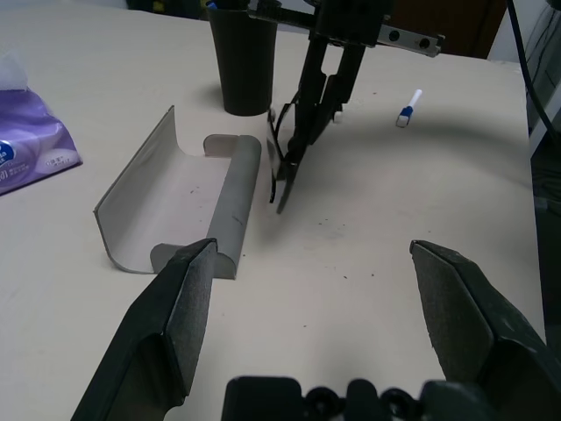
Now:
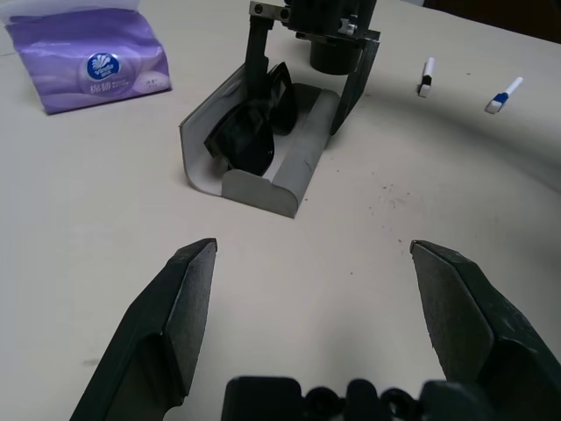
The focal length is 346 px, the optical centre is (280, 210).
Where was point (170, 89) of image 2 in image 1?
[80, 162]
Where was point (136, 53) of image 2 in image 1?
[31, 135]
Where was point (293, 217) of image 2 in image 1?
[233, 278]
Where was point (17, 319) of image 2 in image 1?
out of view
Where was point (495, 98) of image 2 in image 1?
[401, 114]
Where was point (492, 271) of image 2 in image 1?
hidden
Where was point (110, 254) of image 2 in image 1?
[29, 376]
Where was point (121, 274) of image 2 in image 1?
[46, 398]
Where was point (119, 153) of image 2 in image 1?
[29, 247]
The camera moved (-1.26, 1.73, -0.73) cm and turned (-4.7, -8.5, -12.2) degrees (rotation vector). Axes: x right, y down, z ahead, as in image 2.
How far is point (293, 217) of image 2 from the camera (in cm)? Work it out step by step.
Same point in image 1: (233, 278)
Lens distortion: small
With the camera's turn undone = (233, 278) rotated by (4.7, 8.5, 12.2) degrees = (275, 243)
Disparity in y = 243 − 217 = 26 px
Pixels from centre = 243 − 210 = 33 px
Depth = (focal length × move down − pixels from centre × move ahead) ÷ disparity = (346 × 1.73 − 33 × (-0.73)) ÷ 26 = (598.58 − (-24.09)) ÷ 26 = 622.67 ÷ 26 = 23.9 cm
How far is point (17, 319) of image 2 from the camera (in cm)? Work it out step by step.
Same point in image 1: out of view, so can't triangulate
Depth ≈ 17.6 cm
